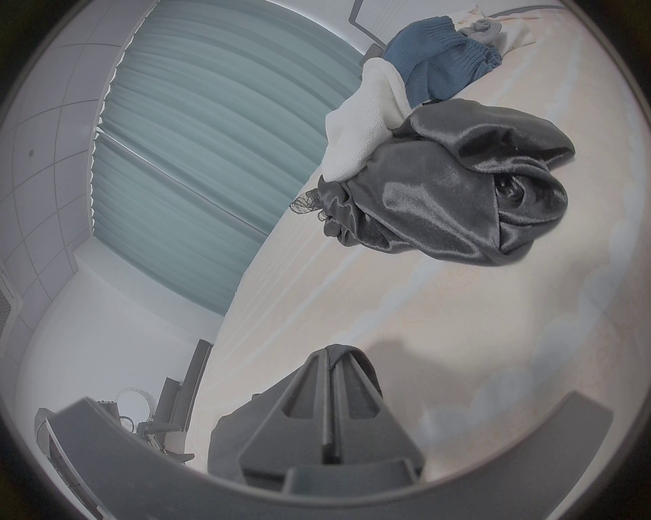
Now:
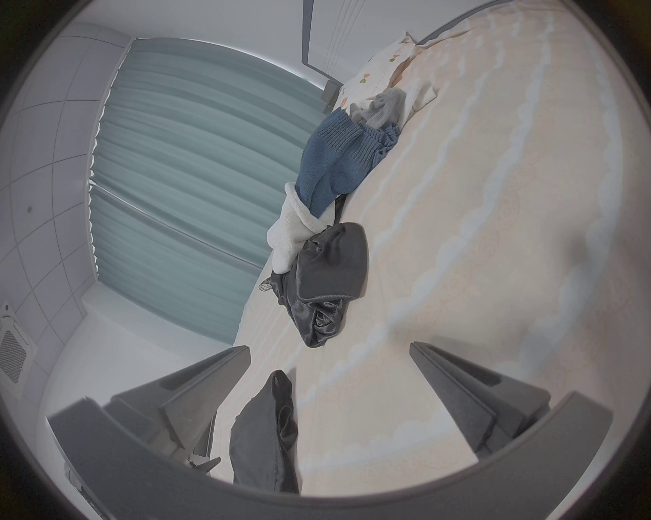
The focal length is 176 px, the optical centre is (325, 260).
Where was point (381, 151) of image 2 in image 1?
[487, 65]
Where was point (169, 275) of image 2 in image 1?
[166, 233]
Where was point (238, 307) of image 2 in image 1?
[235, 276]
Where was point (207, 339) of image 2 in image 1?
[197, 306]
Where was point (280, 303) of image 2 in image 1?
[332, 224]
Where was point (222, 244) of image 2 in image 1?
[228, 205]
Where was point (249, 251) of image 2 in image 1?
[256, 216]
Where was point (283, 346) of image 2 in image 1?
[331, 303]
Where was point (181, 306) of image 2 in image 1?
[175, 269]
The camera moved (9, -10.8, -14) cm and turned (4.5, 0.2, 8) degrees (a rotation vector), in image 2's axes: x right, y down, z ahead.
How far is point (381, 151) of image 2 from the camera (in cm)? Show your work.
In image 1: (487, 65)
Lens distortion: too large to triangulate
Depth ≈ 25.9 cm
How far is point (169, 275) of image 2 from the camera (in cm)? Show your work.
In image 1: (166, 233)
Lens distortion: too large to triangulate
Depth ≈ 166.3 cm
